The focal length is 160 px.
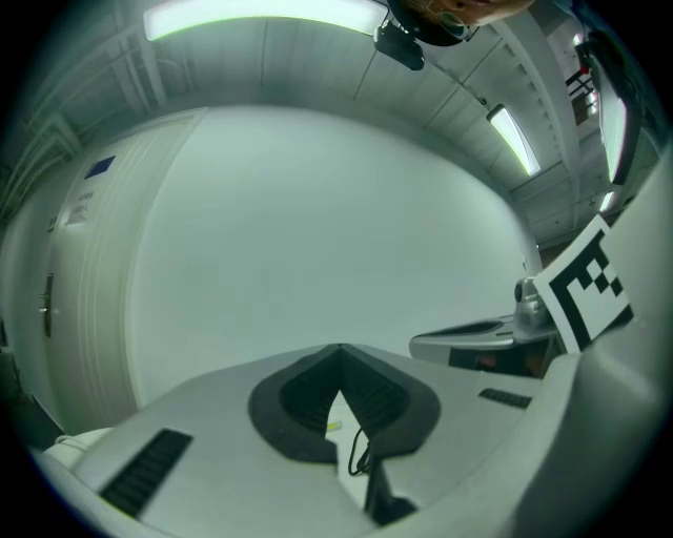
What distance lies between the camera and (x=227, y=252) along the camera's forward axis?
1.248 ft

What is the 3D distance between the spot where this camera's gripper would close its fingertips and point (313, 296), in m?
0.331

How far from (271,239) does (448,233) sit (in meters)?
0.854

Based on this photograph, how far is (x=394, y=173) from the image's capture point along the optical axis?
2.410ft

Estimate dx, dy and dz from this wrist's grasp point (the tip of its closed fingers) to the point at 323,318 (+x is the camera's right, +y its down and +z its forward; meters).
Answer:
(-0.045, 0.091, 0.313)

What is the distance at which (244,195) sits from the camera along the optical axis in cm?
44.4

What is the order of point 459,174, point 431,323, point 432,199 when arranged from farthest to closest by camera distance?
point 459,174
point 432,199
point 431,323

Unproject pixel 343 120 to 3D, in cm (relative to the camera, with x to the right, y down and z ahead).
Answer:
(3.9, -90.5, 77.5)

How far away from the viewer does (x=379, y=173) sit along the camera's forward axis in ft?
2.272

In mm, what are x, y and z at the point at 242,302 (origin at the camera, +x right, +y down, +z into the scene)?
(-238, 90, 361)

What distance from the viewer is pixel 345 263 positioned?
0.493 m

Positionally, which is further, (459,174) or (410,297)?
(459,174)

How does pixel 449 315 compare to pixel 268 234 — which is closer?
pixel 268 234

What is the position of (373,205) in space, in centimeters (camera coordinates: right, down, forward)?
(14.9, -24.8, 61.2)

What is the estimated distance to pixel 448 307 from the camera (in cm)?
59.5

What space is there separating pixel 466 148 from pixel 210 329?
255.1cm

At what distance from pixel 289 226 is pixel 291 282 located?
173 mm

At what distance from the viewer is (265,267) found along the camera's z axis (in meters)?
0.407

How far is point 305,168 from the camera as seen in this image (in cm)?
55.9

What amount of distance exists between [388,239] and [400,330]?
0.333 metres

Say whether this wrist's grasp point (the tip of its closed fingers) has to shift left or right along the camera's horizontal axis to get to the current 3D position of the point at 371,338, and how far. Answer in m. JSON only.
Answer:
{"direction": "right", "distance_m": 0.097}

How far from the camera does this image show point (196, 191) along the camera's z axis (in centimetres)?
38.9

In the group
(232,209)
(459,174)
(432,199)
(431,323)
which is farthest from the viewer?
(459,174)

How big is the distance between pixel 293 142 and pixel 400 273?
715mm

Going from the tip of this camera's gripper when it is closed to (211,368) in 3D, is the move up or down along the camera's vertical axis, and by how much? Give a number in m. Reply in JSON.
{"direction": "down", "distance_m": 0.195}

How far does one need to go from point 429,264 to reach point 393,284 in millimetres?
230

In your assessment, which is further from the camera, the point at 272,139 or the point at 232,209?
the point at 272,139
